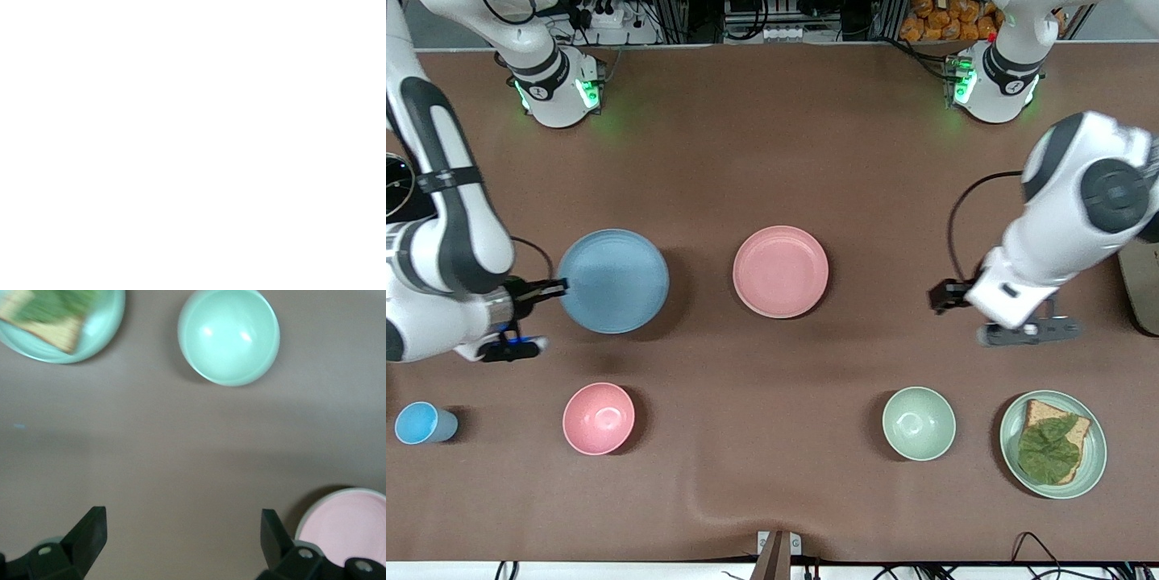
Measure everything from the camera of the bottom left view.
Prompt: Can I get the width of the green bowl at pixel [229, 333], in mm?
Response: 164

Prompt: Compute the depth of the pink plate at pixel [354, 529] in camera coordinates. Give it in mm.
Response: 458

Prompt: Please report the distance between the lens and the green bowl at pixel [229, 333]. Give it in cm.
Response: 40.0

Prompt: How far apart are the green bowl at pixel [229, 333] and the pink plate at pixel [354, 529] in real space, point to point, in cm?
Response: 40.1

